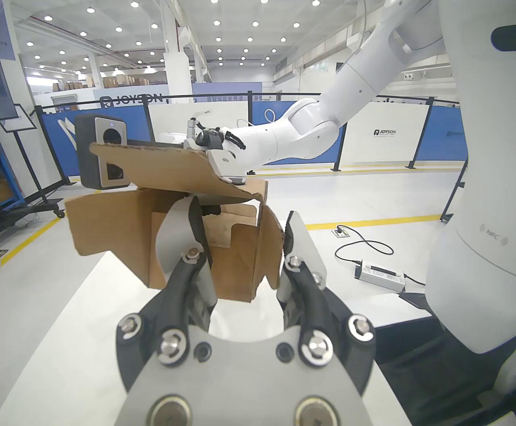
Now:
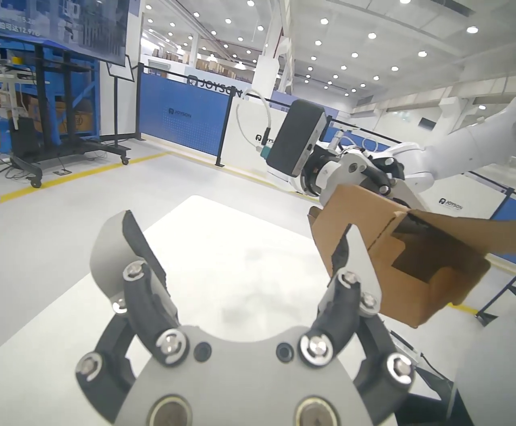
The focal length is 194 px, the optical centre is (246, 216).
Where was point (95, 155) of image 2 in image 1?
[26, 221]
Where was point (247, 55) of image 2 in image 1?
[152, 57]
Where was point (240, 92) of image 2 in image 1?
[156, 97]
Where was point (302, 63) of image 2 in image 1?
[210, 47]
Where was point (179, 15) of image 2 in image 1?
[66, 40]
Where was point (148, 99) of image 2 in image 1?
[62, 139]
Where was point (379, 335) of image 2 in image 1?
on the gripper
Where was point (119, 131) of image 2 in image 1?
[43, 185]
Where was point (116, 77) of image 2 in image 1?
[15, 131]
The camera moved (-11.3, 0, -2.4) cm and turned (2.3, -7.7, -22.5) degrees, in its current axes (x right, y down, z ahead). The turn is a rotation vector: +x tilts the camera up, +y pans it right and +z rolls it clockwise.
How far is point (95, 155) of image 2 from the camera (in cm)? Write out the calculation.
Same point in image 1: (26, 221)
Lens distortion: too large to triangulate
Estimated depth ≈ 228.4 cm
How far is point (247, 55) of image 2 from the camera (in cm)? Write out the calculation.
Same point in image 1: (152, 57)
Lens distortion: too large to triangulate
Estimated depth ≈ 495.5 cm
